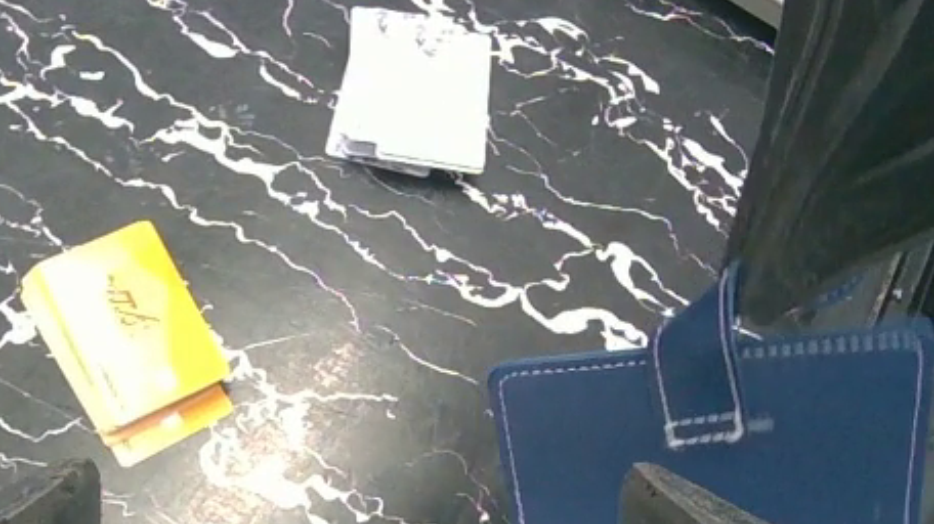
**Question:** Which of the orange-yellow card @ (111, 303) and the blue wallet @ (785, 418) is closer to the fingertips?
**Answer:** blue wallet

